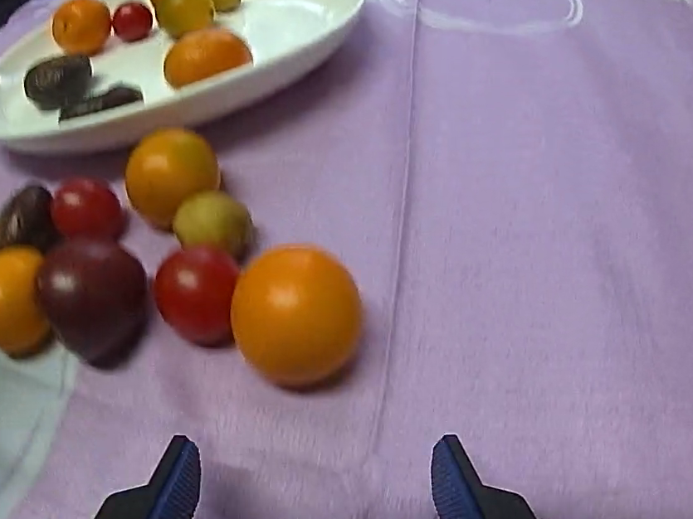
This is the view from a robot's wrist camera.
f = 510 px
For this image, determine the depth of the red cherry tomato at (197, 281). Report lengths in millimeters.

148

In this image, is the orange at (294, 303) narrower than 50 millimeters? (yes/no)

yes

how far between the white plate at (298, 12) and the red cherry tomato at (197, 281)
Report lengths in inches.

9.5

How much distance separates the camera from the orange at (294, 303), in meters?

0.130

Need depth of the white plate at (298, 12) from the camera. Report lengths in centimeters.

29.5

